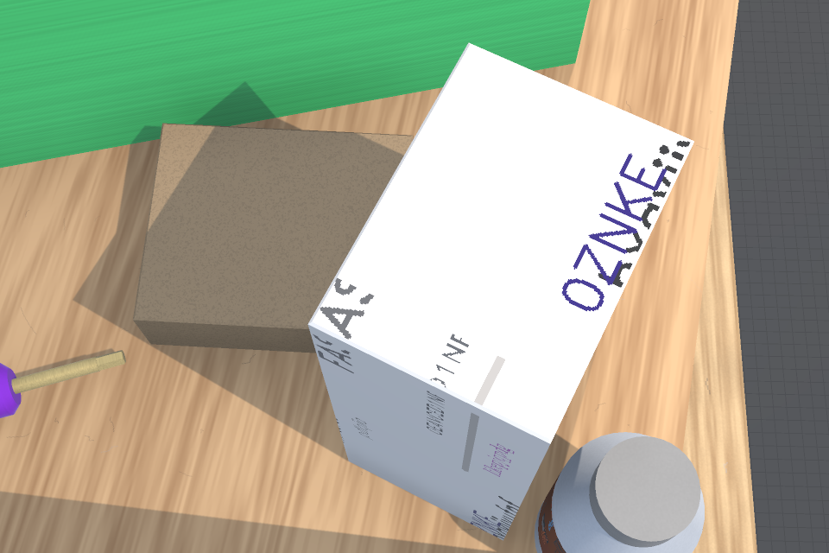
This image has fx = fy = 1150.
### What is the depth value of the spot at pixel column 584, row 438, in mm? A rough figure will do.
436 millimeters

### Estimate how far from the lens the spot at pixel column 724, row 479 is. Give it in mm. A rough figure will do.
430 millimeters

### What is the depth value of the box at column 253, row 231, in mm? A rough figure will do.
432 millimeters

### How far off is the bottle at column 623, row 499 from whoever took this picture, in mm? A rough figure will do.
328 millimeters

### Does the spot at pixel column 268, row 12 or the spot at pixel column 624, row 448 sit farther from the camera?
The spot at pixel column 268, row 12

